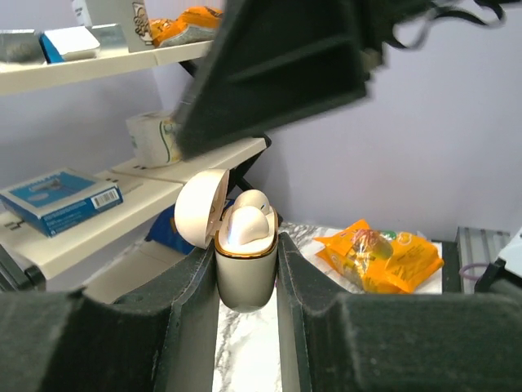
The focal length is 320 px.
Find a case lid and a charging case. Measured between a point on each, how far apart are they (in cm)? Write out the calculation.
Case lid: at (200, 203), depth ≈ 10.8 cm
Charging case: at (245, 265), depth ≈ 10.7 cm
Offset in the image plane ≈ 2.6 cm
Depth offset = 10.8 - 10.7 = 0.1 cm
Total distance = √(offset in the image plane² + depth offset²) = √(2.6² + 0.1²) = 2.6 cm
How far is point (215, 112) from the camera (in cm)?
12.8
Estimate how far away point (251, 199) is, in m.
0.130
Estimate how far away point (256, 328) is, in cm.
53.7
